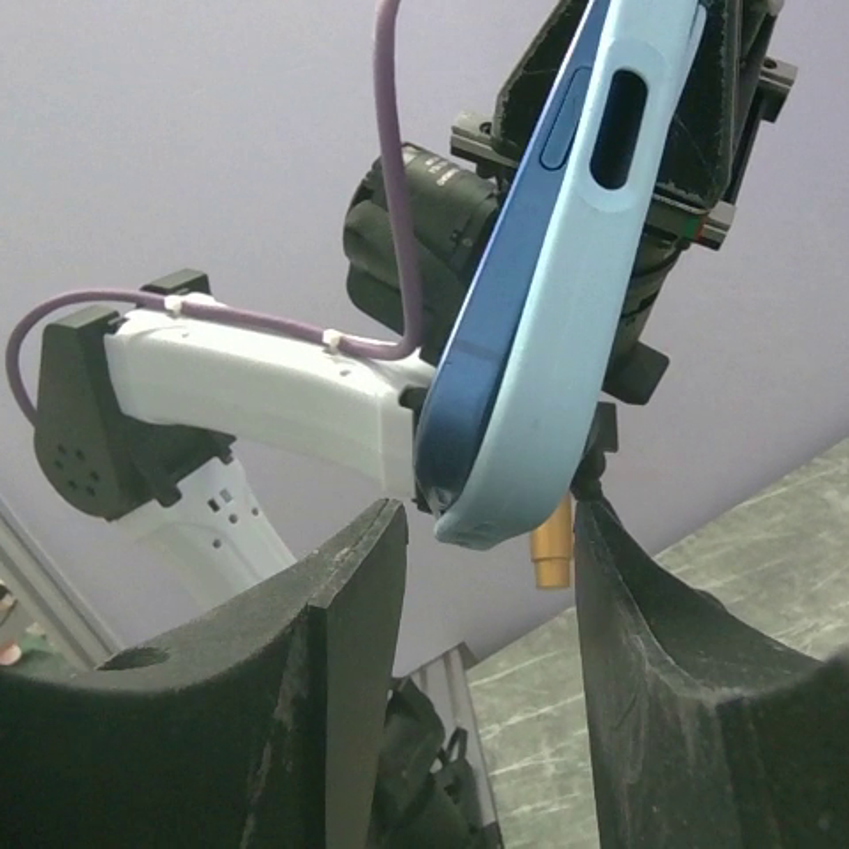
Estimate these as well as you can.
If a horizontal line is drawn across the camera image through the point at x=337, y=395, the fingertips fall below it.
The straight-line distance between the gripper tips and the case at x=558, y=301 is 0.059 metres.
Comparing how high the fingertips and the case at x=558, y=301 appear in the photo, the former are lower.
